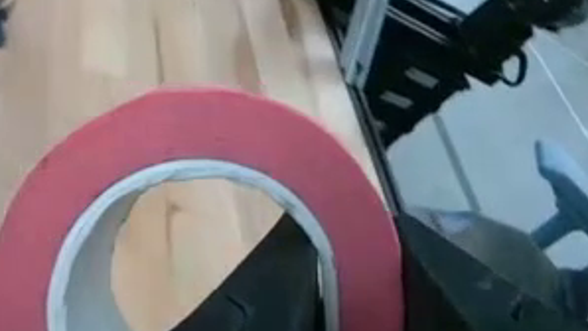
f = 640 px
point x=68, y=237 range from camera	8.5cm
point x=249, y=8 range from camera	48.2cm
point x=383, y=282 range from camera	8.6cm
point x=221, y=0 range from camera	46.0cm
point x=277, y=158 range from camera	8.2cm
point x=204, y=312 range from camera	7.1cm
